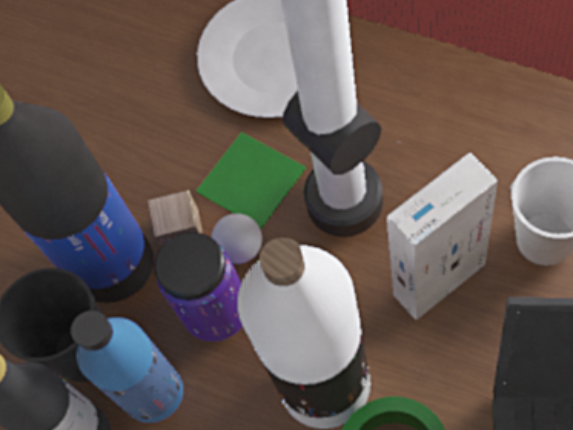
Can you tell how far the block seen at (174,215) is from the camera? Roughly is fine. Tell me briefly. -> 98 cm from the camera.
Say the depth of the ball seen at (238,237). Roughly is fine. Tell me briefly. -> 96 cm from the camera.
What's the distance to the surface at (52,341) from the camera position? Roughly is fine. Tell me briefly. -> Somewhere near 97 cm.
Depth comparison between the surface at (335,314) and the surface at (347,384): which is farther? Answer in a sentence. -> That would be the surface at (347,384).
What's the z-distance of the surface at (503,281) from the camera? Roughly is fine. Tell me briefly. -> Estimated at 95 cm.
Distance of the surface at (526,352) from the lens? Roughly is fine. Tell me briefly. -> 80 cm or so.
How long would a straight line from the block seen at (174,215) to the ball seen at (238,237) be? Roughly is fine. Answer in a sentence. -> They're about 7 cm apart.
